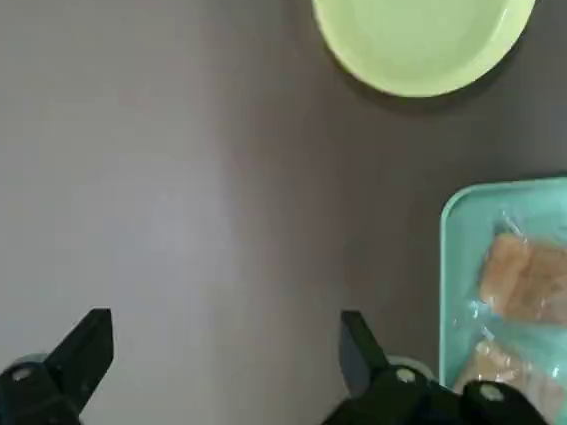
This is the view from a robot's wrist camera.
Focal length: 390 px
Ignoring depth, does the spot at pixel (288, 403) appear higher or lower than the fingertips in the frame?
lower
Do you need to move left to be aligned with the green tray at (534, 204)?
no
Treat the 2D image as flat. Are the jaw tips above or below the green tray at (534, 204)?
below
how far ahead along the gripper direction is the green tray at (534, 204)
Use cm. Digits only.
22.2
